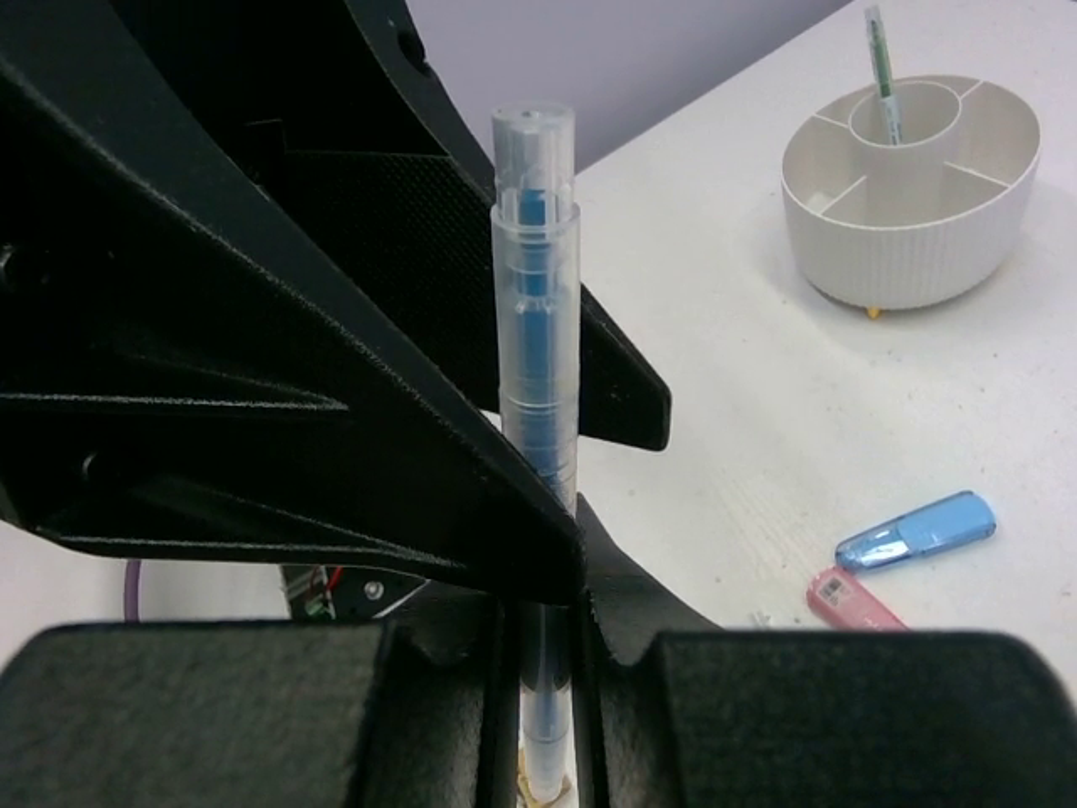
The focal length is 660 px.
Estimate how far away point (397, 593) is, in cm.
47.2
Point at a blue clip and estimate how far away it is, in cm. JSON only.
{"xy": [960, 520], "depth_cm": 36.3}
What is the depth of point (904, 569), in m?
0.371
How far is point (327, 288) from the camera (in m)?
0.076
